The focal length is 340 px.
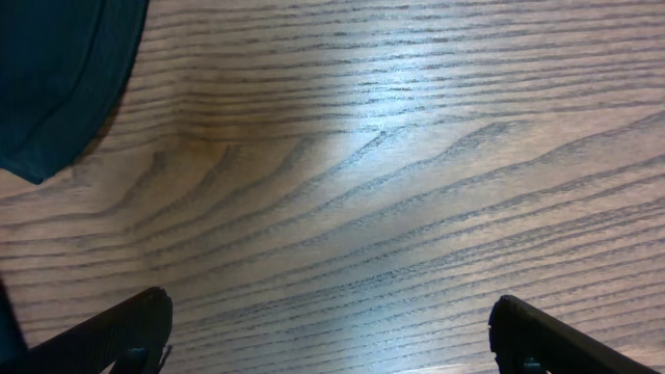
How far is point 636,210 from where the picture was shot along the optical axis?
0.16 metres

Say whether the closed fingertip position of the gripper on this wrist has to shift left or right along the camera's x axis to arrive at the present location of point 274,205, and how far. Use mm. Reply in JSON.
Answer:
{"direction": "left", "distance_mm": 25}

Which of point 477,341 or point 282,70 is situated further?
point 477,341

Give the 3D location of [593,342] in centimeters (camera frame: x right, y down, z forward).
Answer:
(5.1, 3.0, 6.6)

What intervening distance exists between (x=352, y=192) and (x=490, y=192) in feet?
0.20

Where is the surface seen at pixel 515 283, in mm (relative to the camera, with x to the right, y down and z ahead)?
(88, 46, 161)

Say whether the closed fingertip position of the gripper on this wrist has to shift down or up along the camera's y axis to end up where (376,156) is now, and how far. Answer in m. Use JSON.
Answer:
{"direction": "up", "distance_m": 0.047}

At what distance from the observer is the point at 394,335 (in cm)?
16.4

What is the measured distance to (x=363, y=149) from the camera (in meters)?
0.14

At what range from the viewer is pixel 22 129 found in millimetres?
121

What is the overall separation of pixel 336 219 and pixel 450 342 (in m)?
0.09

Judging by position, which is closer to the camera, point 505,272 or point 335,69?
point 335,69

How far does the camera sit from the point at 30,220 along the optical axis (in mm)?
143

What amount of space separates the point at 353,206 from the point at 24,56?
13.7cm

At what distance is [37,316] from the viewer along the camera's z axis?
15.2 centimetres

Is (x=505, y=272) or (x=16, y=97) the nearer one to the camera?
(x=16, y=97)

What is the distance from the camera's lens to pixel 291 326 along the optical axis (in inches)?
6.29

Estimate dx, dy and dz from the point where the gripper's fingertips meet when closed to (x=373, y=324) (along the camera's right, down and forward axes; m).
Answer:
(0.020, 0.032, 0.067)

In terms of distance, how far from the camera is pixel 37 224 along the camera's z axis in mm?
144

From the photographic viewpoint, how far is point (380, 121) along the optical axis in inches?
5.62

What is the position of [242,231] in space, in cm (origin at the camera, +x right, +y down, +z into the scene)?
(-4.0, 1.9, 14.9)

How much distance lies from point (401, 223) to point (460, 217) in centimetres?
2.7

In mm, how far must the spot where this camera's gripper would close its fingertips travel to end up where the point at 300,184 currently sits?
63

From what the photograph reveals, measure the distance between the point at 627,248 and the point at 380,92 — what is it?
0.14 m

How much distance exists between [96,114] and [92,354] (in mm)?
98
